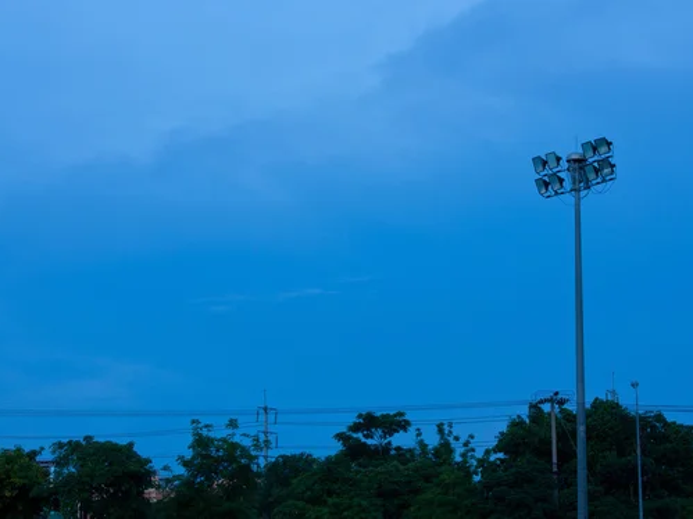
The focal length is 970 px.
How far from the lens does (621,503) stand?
4501 centimetres

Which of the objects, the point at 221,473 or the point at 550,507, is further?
the point at 550,507

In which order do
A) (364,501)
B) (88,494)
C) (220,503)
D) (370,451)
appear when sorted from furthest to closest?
(370,451) > (364,501) > (88,494) > (220,503)

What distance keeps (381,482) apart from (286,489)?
5009 millimetres

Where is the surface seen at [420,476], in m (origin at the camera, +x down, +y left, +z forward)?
(10.68, -3.62, 47.59)

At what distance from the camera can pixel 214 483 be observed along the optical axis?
3074 centimetres

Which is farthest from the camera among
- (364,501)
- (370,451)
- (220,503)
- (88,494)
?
(370,451)

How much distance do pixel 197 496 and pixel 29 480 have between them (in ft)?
52.8

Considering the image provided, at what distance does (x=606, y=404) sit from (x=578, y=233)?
109 feet

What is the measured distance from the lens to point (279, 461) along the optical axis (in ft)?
181

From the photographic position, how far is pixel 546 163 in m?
23.8

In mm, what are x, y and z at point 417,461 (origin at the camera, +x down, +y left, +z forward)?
(10381, -3640, 49750)

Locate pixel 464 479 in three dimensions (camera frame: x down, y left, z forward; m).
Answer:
(9.70, -5.20, 42.64)

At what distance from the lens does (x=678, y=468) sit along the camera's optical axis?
168 feet

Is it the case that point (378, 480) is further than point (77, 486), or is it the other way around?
point (378, 480)

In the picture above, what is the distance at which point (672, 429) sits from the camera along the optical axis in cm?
5224

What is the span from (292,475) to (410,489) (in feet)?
30.8

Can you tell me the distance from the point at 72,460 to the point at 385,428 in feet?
91.5

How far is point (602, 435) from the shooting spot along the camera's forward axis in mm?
50908

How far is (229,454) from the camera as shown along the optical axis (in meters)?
30.4

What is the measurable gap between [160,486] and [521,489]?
14590 millimetres

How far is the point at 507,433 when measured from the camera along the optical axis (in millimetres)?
49519

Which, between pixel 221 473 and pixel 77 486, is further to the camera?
pixel 77 486
